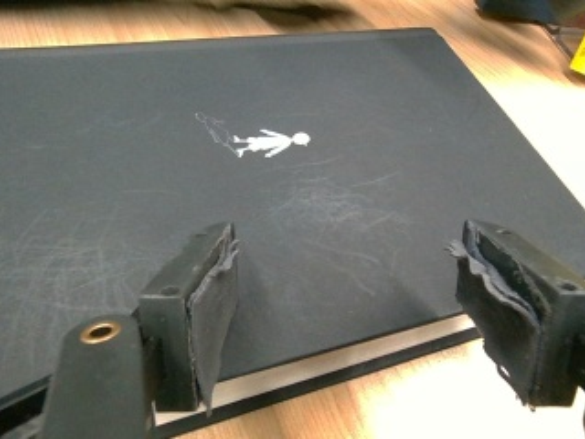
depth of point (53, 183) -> 123 millimeters
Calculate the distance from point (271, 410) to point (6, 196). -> 102 millimeters
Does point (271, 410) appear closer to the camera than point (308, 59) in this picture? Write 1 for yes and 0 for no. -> 1
